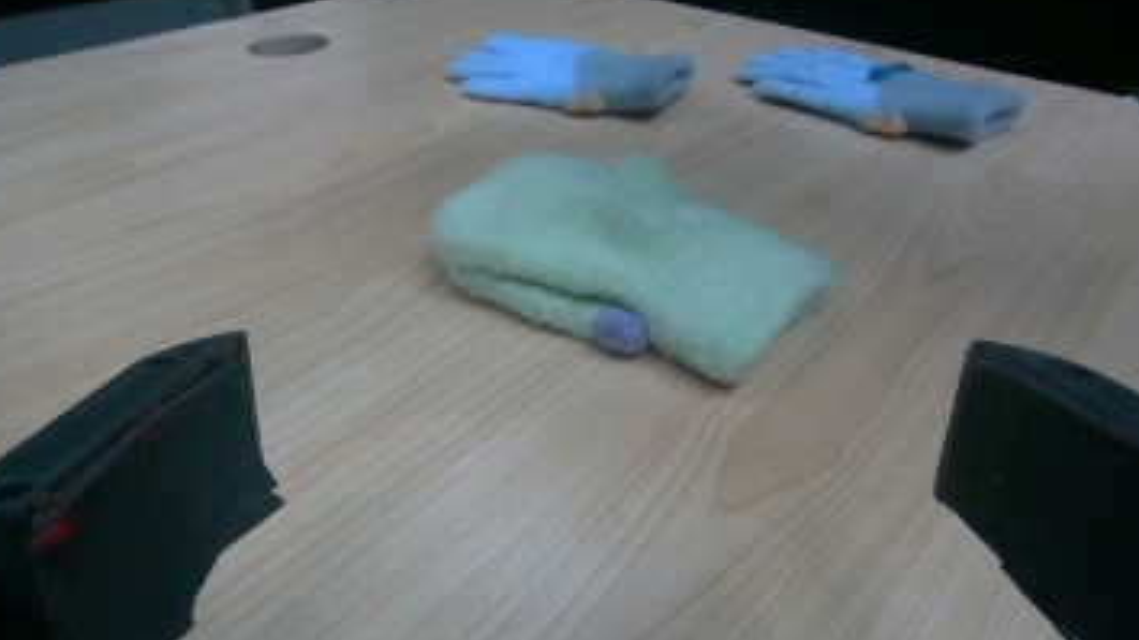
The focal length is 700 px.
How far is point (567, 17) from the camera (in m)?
0.484
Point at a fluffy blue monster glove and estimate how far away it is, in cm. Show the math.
Location: (555, 72)
Endpoints: (452, 63), (686, 89)
Apparent size = √((686 − 452)² + (89 − 63)²) = 235 px
Real size ≈ 12.8 cm
Distance from the camera = focal length × real size ÷ apparent size = 700 × 12.8 ÷ 235 = 38.1 cm
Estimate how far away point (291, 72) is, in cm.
39.6
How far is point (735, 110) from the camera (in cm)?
34.6
